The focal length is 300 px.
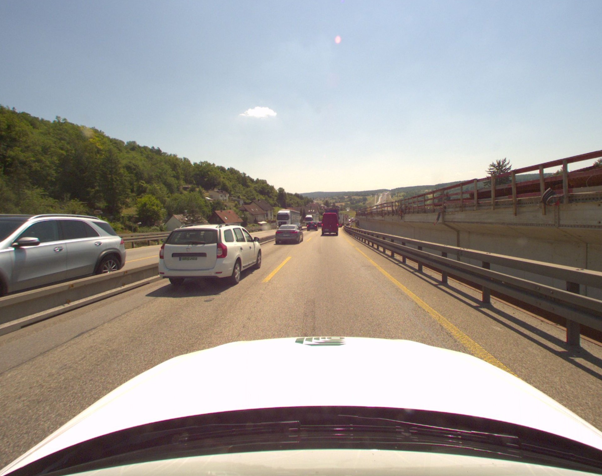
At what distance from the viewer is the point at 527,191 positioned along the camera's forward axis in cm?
1289

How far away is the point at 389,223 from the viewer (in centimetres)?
4097

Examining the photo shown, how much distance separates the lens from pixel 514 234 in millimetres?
14503

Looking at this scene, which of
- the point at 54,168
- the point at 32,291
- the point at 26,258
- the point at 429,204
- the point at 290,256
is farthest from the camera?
the point at 54,168

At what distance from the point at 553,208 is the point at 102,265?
14730 millimetres

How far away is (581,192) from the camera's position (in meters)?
9.52

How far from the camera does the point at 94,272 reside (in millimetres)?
7616

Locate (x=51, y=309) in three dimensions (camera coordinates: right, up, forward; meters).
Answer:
(-4.22, -1.18, 5.45)

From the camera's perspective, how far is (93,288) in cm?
637

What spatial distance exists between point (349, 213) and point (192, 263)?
196 ft

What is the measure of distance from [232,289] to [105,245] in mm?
3491

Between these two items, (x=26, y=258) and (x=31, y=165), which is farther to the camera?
(x=31, y=165)

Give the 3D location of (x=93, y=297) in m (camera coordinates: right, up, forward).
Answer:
(-4.11, -1.16, 6.32)

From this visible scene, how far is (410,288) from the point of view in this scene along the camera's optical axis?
274 inches

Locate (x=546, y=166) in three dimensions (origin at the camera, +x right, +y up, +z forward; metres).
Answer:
(9.25, 2.65, 10.80)

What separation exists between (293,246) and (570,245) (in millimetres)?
13852

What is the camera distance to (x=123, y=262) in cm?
859

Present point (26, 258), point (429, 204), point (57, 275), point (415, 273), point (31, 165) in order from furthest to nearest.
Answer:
point (31, 165)
point (429, 204)
point (415, 273)
point (57, 275)
point (26, 258)

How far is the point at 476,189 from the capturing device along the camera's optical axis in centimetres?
1573

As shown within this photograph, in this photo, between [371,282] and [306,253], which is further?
[306,253]

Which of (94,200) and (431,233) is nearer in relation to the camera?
(431,233)

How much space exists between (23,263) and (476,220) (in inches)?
717

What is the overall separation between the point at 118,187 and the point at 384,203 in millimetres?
72618
